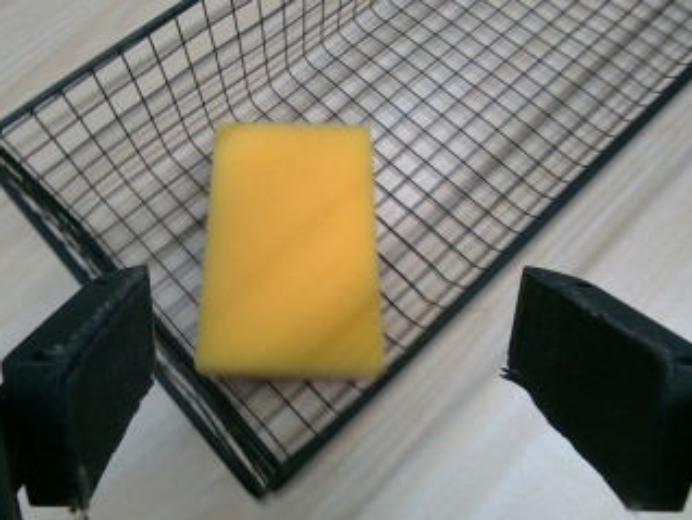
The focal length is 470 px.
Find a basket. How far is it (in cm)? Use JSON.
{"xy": [503, 90], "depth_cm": 24.7}
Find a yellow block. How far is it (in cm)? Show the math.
Location: (290, 320)
Opposite edges: (205, 251), (375, 251)
Size in the image = 375 − 205 = 170 px
Physical size ≈ 6.7 cm
Depth = focal length × physical size / size in the image = 470 × 6.7 / 170 = 18.5 cm
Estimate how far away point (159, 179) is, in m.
0.234
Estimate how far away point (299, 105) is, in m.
0.249
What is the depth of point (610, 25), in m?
0.263
